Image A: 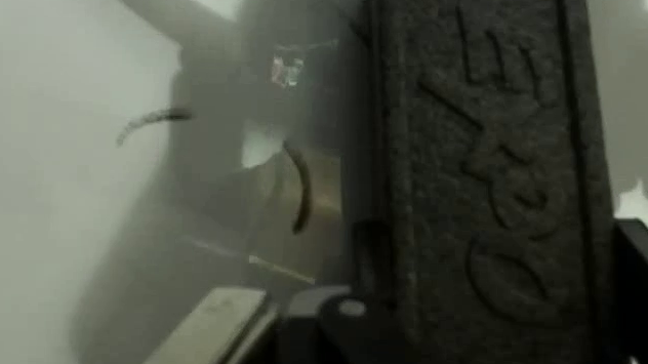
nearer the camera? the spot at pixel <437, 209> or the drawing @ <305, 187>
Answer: spot at pixel <437, 209>
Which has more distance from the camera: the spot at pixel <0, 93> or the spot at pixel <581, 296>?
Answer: spot at pixel <0, 93>
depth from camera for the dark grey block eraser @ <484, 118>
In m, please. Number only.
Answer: 0.157
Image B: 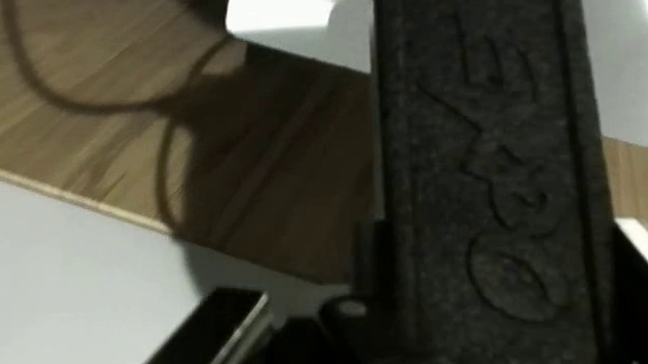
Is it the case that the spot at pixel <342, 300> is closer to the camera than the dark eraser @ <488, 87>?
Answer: yes
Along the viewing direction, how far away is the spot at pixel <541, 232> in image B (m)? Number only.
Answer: 0.149
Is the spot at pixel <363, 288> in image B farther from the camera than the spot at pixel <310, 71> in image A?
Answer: no
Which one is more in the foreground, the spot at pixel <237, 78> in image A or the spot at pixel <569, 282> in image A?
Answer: spot at pixel <569, 282> in image A
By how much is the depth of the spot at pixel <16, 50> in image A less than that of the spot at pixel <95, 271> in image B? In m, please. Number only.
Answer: 0.299
